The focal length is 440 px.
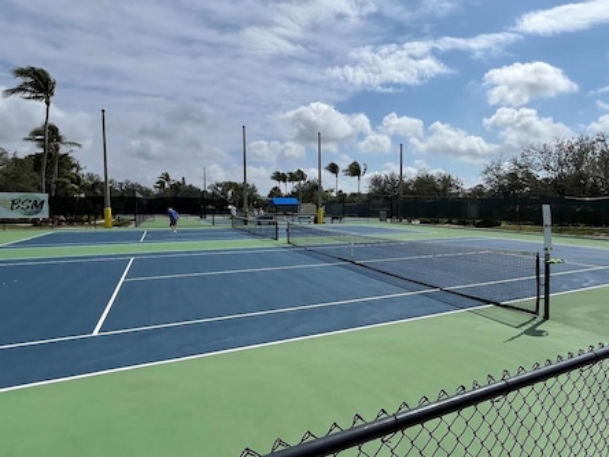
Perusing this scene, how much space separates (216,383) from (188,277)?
7.19 meters

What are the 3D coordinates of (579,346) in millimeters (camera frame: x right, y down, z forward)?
(3963, 1701, 6007)

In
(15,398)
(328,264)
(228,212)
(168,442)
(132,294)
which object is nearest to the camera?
(168,442)

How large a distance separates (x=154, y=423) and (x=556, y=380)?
437 centimetres

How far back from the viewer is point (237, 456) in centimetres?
377

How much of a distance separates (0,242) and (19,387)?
20.3m

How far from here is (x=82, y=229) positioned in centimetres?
3059

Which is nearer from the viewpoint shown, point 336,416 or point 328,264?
point 336,416

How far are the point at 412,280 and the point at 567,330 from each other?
4552 millimetres

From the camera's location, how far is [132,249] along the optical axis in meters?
19.1

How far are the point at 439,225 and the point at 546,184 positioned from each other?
17.6 meters

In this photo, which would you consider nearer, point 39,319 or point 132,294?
point 39,319

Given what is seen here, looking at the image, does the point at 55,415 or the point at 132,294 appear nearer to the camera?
the point at 55,415

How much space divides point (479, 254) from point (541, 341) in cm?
1013

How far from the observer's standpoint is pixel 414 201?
147 feet

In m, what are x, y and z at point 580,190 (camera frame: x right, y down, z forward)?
(27.30, -3.76, 41.15)

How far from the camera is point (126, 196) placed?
4294 centimetres

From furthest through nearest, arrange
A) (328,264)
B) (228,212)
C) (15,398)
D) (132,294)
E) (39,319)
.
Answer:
1. (228,212)
2. (328,264)
3. (132,294)
4. (39,319)
5. (15,398)

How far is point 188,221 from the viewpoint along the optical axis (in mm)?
43562

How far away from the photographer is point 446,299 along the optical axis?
905cm

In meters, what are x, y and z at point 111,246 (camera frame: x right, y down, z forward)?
(-8.42, 0.80, 20.25)

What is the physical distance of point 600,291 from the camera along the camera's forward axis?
9525mm

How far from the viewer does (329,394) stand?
4.85 meters
